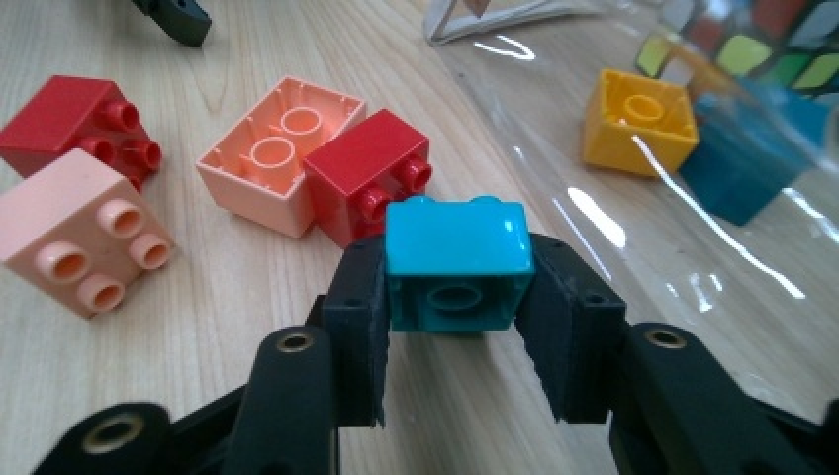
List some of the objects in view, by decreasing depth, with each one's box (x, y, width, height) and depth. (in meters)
1. yellow toy brick: [584, 69, 115, 107], 0.150 m
2. blue toy brick: [679, 81, 150, 145], 0.139 m
3. clear plastic bag: [437, 2, 402, 418], 0.135 m
4. pink toy brick: [196, 77, 170, 161], 0.125 m
5. red toy brick: [0, 75, 162, 115], 0.123 m
6. red toy brick: [303, 109, 128, 138], 0.117 m
7. pink toy brick: [0, 148, 174, 169], 0.105 m
8. blue toy brick: [386, 196, 148, 136], 0.092 m

